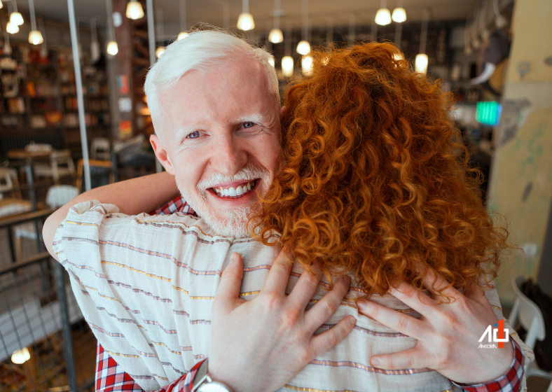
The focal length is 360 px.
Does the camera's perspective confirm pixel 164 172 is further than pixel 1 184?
No

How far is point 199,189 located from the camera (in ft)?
3.08

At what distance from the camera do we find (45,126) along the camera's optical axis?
8.92m

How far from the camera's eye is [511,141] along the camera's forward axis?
3021 mm

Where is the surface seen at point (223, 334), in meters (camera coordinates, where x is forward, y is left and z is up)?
(0.65, 0.09, -0.25)

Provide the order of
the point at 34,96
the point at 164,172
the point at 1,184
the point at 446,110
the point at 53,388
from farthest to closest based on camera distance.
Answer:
the point at 34,96 > the point at 1,184 > the point at 53,388 > the point at 164,172 > the point at 446,110

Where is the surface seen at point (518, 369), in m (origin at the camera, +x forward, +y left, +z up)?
(0.76, -0.51, -0.37)

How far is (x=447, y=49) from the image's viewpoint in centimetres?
826

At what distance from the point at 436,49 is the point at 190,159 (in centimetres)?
900

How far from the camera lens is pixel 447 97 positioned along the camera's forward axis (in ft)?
2.97

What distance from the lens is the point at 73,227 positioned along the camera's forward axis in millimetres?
866

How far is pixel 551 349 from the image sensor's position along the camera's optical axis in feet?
5.83

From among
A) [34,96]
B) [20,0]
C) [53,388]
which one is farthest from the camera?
[34,96]

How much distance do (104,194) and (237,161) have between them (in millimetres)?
497

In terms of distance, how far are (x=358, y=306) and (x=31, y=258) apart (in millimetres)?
1637

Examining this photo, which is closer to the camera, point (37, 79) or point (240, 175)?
point (240, 175)

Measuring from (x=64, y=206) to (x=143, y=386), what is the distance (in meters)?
0.55

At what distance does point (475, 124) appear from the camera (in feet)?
24.5

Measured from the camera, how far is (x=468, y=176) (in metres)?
1.04

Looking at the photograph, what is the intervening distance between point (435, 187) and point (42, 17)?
1040cm

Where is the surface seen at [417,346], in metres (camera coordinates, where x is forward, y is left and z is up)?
(0.69, -0.27, -0.29)

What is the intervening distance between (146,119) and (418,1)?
5.56 meters

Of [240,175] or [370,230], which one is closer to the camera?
[370,230]
